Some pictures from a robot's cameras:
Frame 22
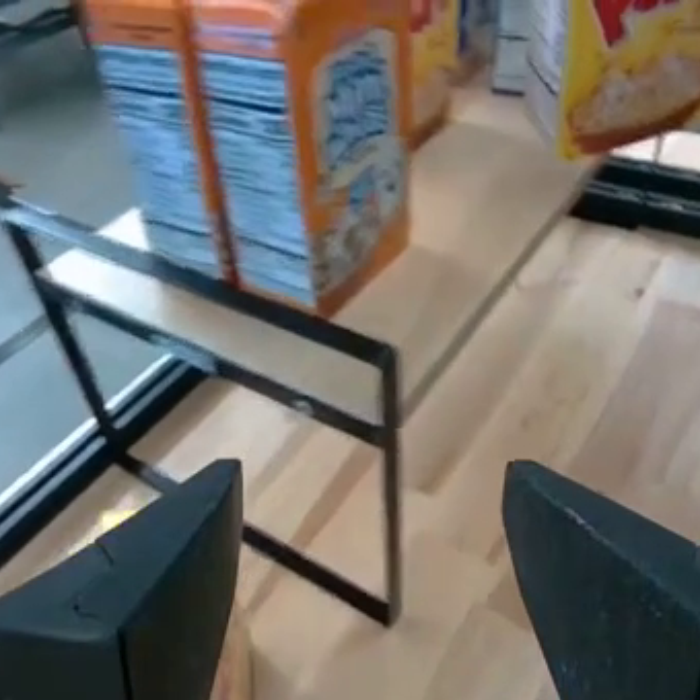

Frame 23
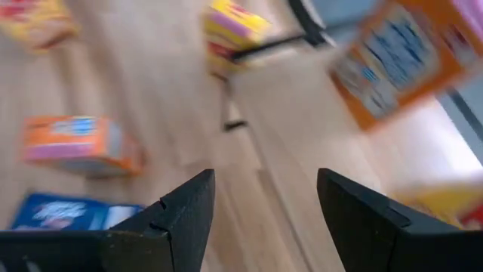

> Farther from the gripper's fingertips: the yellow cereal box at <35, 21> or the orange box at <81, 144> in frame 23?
the yellow cereal box
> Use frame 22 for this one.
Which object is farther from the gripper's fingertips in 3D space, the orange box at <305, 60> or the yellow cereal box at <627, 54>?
the yellow cereal box
